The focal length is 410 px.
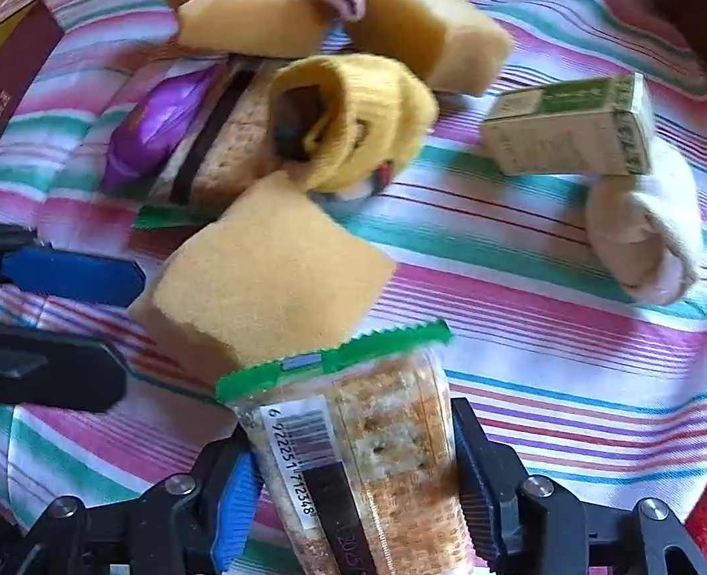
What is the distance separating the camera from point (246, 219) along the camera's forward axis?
126 mm

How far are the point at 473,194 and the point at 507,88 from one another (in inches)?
3.05

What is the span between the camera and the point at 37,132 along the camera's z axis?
21.6cm

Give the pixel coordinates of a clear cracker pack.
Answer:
[373,492]

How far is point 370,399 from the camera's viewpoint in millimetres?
91

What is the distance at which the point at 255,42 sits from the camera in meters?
0.160

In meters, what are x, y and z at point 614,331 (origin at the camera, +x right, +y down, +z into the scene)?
(0.110, 0.018, 0.147)

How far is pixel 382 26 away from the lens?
158 millimetres

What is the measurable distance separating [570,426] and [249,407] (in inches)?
4.70

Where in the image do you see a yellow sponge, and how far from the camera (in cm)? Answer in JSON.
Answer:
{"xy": [259, 272], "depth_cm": 12.1}

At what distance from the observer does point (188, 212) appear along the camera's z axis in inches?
6.35

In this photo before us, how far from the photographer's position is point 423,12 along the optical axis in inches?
5.70

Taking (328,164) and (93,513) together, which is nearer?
(93,513)

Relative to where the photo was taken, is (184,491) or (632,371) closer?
(184,491)

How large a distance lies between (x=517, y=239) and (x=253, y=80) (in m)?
0.143

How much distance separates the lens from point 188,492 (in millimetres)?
74

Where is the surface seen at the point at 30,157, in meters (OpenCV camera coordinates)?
(-0.223, -0.092, 0.208)

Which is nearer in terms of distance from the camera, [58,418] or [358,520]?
[358,520]

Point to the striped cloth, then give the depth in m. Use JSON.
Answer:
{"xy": [559, 365], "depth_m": 0.145}

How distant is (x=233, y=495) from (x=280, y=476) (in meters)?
0.016
